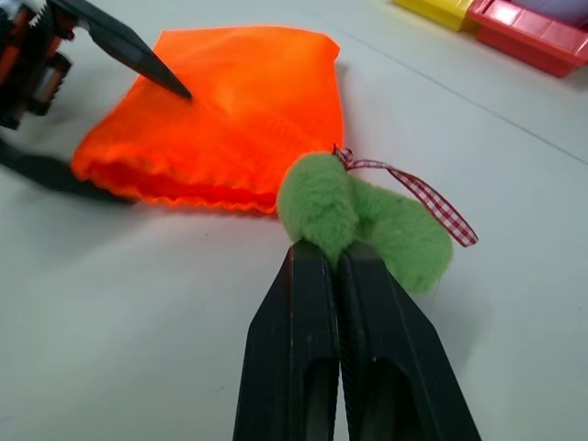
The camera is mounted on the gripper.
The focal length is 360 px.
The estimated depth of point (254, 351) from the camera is 61 millimeters.
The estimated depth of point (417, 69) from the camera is 330 millimeters.
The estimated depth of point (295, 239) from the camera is 96 millimeters.
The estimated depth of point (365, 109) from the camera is 271 millimeters.
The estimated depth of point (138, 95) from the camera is 204 millimeters.
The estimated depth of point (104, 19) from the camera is 177 millimeters.
